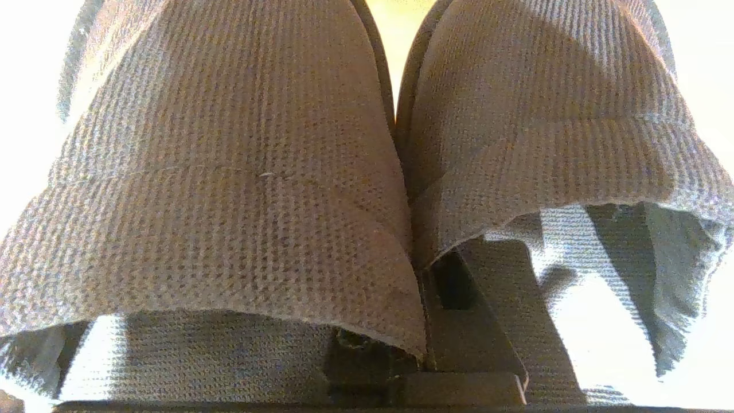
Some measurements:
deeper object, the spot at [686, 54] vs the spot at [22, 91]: the spot at [22, 91]
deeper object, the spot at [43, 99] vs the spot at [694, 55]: the spot at [43, 99]
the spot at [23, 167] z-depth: 26 cm
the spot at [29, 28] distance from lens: 23 cm
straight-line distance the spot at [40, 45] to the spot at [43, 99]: 3 cm
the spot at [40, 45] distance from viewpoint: 23 cm
